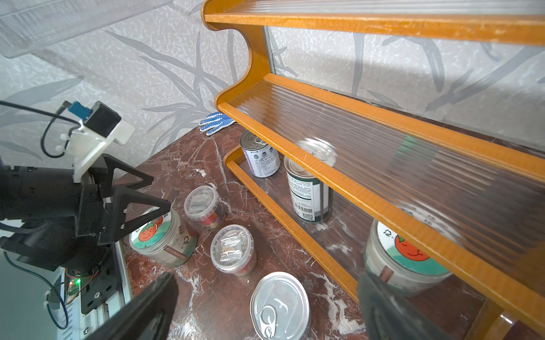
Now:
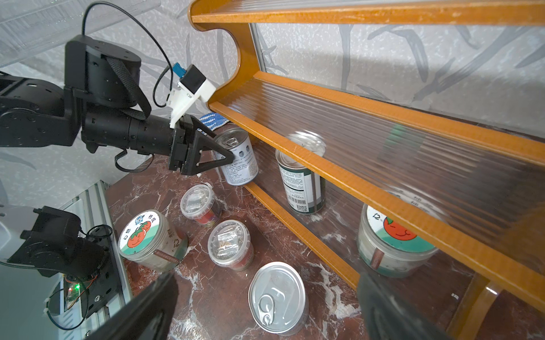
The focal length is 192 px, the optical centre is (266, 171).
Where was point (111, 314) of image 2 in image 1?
[110, 313]
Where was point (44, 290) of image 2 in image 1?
[46, 282]
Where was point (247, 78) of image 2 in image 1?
[257, 80]
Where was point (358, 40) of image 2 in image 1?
[372, 45]
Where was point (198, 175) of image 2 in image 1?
[203, 175]
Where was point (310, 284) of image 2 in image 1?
[313, 296]
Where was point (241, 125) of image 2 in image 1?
[249, 128]
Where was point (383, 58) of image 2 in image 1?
[397, 65]
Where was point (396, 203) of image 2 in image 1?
[412, 223]
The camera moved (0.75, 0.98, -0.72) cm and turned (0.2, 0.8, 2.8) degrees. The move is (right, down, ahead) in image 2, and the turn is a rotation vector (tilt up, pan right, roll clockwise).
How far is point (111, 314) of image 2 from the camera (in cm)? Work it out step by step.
In image 1: (110, 313)
Lens distortion: small, but non-square pixels can throw off triangulation
Depth by eye: about 35.1 cm
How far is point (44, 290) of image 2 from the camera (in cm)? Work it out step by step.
In image 1: (46, 282)
Lens distortion: small, but non-square pixels can throw off triangulation
Depth by eye: about 41.5 cm
